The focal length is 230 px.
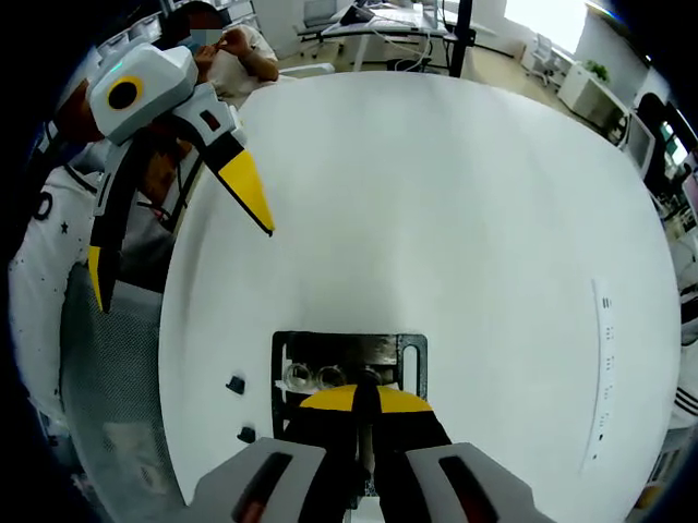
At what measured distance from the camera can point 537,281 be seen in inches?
7.85

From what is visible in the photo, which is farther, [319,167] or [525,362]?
[319,167]

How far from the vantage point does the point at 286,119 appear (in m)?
0.306

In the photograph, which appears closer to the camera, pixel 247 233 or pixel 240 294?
pixel 240 294

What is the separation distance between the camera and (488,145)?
26.0cm

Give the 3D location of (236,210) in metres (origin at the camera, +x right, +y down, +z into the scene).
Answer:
(-0.155, -0.081, 0.256)

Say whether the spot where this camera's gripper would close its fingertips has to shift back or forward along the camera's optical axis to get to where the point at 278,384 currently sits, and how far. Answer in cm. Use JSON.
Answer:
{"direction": "forward", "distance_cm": 2.7}

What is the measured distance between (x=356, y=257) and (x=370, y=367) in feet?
0.360

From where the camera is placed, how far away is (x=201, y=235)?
0.250 meters

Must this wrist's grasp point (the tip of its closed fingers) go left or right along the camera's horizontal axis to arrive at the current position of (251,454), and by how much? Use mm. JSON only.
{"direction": "left", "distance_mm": 34}

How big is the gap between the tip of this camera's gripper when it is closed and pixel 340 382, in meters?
0.027

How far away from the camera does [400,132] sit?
0.274m

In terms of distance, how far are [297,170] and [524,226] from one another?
286mm

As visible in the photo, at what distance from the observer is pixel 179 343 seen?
0.690 ft

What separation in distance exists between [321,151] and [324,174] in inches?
1.73

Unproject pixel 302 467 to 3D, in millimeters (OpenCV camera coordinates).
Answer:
(-15, 50, 43)

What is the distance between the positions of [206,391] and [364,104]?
18.02 inches

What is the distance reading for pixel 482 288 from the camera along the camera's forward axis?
0.669 ft

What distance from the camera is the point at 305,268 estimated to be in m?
0.224

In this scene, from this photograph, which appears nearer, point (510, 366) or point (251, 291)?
point (510, 366)

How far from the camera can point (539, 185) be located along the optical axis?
23.5cm

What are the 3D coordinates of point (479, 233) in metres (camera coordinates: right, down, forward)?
(0.128, -0.044, 0.221)

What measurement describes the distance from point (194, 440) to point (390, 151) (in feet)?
1.447

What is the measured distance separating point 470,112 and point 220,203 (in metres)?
0.414

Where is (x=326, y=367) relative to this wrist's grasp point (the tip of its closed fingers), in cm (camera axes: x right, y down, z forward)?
(-2.6, 0.1, 2.2)
